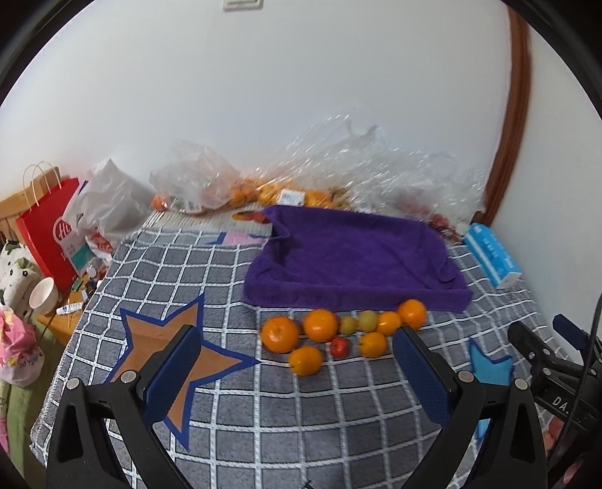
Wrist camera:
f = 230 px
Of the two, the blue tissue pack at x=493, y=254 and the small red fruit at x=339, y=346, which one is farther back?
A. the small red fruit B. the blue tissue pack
B. the blue tissue pack
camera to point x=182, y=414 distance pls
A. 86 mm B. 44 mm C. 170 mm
C. 170 mm
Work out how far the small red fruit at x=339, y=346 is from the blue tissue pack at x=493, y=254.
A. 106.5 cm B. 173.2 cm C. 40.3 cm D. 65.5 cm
C. 40.3 cm
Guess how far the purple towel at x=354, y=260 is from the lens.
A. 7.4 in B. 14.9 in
B. 14.9 in
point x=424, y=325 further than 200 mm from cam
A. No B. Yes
B. Yes
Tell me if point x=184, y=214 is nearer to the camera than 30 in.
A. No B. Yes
B. Yes
